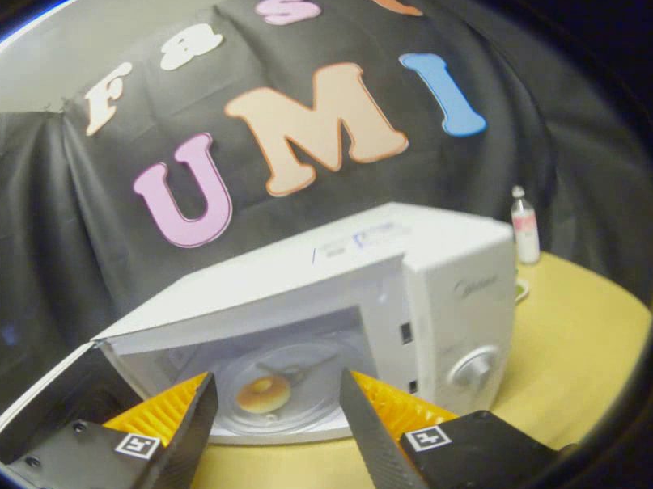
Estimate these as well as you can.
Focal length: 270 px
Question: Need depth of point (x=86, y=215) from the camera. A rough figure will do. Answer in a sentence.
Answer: Point (x=86, y=215) sits 57 cm from the camera.

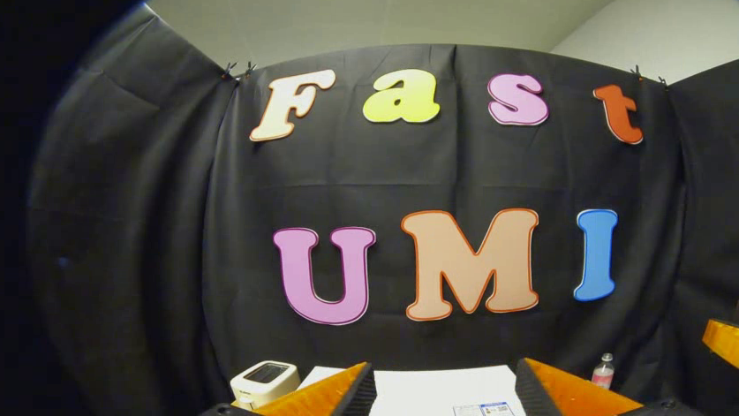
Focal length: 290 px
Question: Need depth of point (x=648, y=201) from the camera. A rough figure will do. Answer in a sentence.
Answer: Point (x=648, y=201) sits 56 cm from the camera.

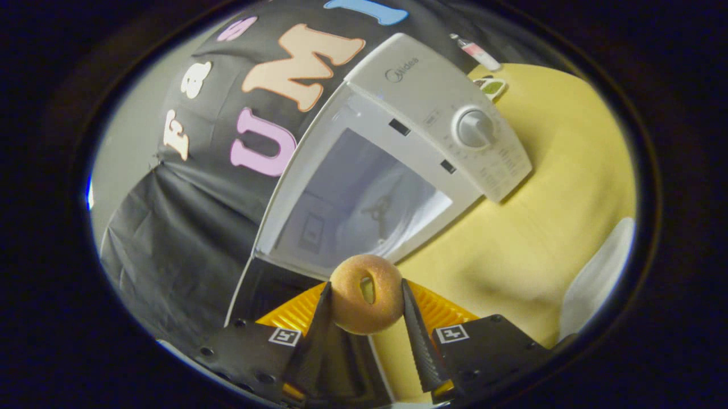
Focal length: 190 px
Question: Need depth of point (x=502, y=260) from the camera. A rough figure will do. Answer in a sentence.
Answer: Point (x=502, y=260) sits 16 cm from the camera.

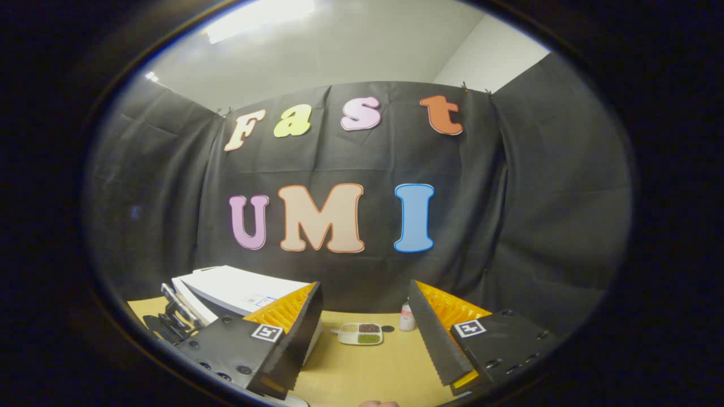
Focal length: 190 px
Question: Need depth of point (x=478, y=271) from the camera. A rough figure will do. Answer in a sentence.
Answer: Point (x=478, y=271) sits 62 cm from the camera.

